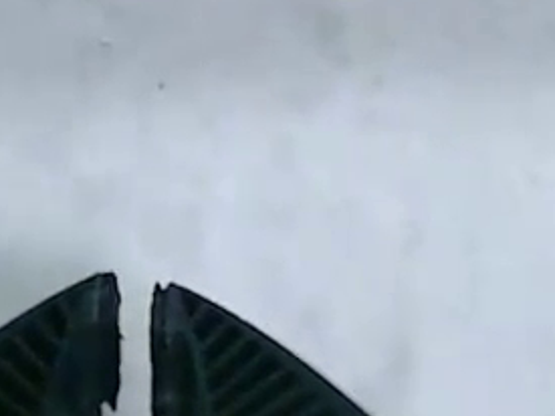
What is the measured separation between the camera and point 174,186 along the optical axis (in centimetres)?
18.7

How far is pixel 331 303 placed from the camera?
0.617ft

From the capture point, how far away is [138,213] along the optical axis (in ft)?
0.609

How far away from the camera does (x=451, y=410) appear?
18.7 centimetres

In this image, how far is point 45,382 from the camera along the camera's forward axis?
0.110 meters

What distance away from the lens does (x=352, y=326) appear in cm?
18.8

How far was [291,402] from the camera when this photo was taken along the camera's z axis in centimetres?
10.9
